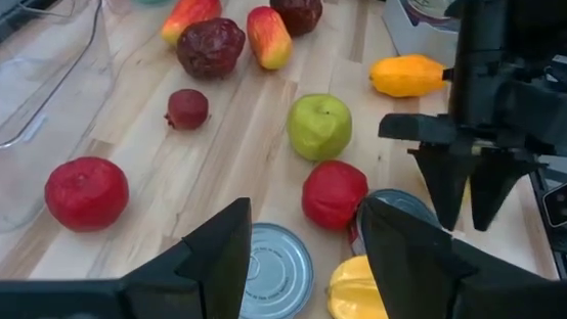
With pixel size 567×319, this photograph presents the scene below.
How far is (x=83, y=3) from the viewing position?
49.7cm

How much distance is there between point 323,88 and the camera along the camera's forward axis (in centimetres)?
48.7

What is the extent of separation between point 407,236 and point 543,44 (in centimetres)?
23.9

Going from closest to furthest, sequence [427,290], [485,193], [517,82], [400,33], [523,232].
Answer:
1. [427,290]
2. [517,82]
3. [485,193]
4. [523,232]
5. [400,33]

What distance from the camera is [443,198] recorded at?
0.296 m

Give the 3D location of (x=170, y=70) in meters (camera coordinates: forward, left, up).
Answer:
(0.464, 0.160, 0.126)

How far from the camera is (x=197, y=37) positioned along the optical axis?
41.1 centimetres

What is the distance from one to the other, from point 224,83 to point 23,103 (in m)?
0.245

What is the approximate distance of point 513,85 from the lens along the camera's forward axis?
0.799ft

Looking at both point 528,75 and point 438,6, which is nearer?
point 528,75

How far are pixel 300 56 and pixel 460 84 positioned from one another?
306mm

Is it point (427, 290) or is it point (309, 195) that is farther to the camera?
point (309, 195)

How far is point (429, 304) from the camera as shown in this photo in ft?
0.230

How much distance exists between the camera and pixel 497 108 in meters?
0.251

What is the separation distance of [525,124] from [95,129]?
1.388 feet

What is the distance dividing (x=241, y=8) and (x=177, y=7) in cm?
14.5

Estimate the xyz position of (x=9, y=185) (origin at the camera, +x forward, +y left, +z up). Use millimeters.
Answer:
(282, 237, -23)

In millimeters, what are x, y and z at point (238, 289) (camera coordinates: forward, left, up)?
(87, 12, -34)

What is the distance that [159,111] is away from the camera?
1.360 feet

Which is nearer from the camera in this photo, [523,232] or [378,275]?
[378,275]

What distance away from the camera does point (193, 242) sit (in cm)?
7.3

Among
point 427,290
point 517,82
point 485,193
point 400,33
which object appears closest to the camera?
point 427,290

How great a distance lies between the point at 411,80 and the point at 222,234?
45.8 centimetres
